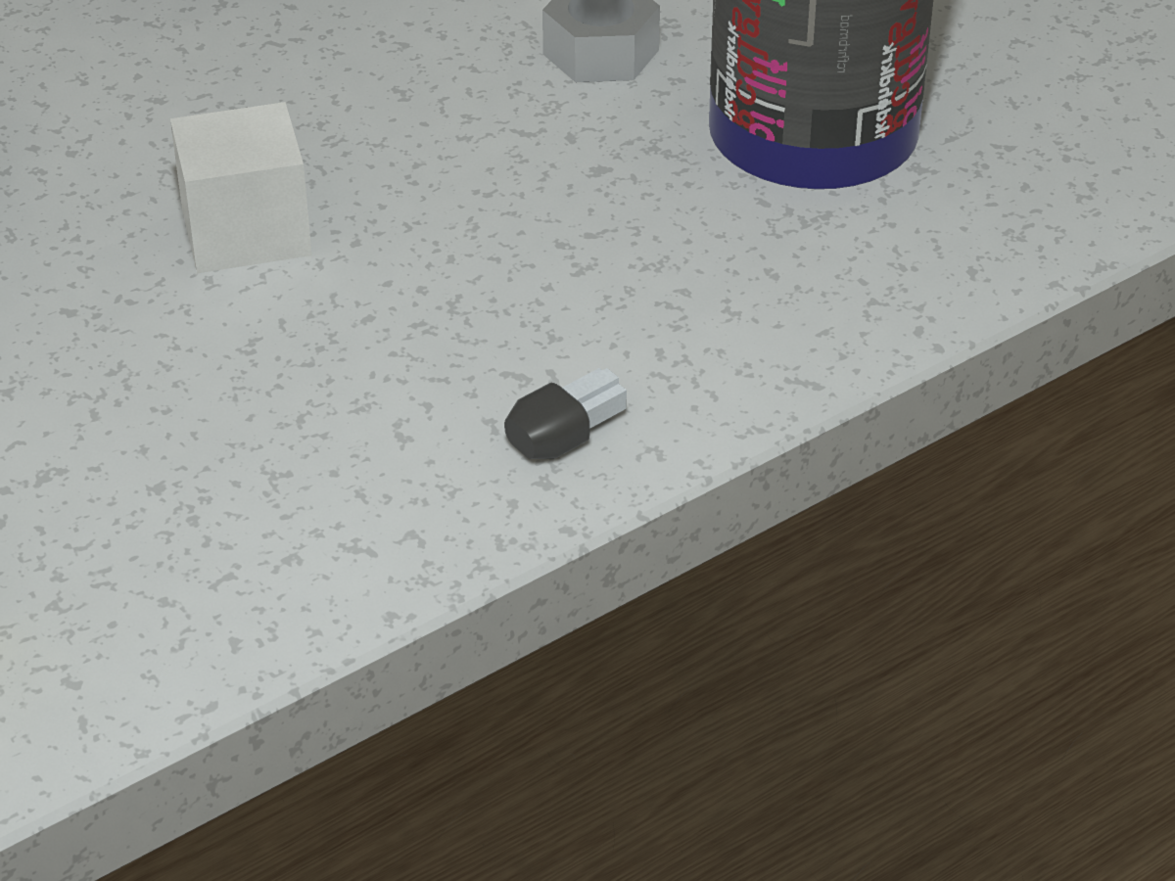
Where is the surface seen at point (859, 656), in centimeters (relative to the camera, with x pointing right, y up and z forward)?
(19.0, -15.1, 181.7)

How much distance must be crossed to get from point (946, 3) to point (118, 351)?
0.992ft

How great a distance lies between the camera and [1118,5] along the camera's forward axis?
2.779 feet

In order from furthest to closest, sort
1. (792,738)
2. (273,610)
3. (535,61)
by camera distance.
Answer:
(792,738) > (535,61) > (273,610)

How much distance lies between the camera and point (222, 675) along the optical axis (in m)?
0.63

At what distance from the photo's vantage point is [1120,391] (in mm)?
2023

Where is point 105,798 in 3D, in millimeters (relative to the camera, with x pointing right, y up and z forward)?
(-112, -83, 605)

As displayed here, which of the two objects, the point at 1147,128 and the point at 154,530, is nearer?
the point at 154,530

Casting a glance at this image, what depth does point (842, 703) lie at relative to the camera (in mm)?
1785

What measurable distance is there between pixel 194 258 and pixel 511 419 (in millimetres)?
122

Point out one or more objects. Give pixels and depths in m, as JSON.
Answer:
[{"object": "plug", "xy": [563, 414], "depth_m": 0.680}]

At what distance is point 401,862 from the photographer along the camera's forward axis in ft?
5.52

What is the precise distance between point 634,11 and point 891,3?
110mm

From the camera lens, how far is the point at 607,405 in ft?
2.27

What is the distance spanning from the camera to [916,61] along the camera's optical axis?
29.91 inches

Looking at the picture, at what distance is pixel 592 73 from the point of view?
813 millimetres

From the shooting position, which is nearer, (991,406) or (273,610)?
(273,610)

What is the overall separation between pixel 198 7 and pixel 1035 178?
10.91 inches
